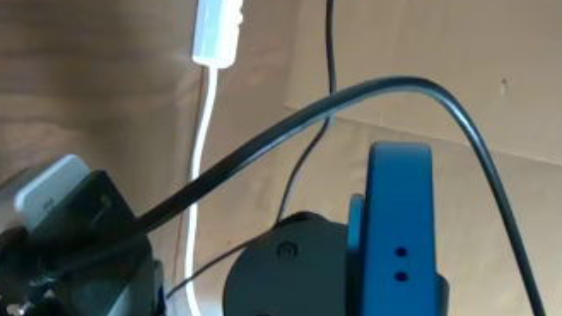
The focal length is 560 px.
[request] the depth at point 409,234 (millimetres)? Reply in plain English.
[reply] About 90mm from the camera.
[request] please estimate depth for point 335,77
Answer in millimetres. Reply in plain English.
[reply] Approximately 965mm.
[request] What's the distance from my viewpoint to point 86,193 (millimetres)? Reply in plain English.
[reply] Close to 215mm.
[request] At what distance from the camera does point 76,197 appear (millimetres)? Reply in plain English.
[reply] 210mm from the camera.
[request] In terms of distance from the camera, does point 96,94 exceed point 477,245? Write 1 for yes and 0 for no.
[reply] 0
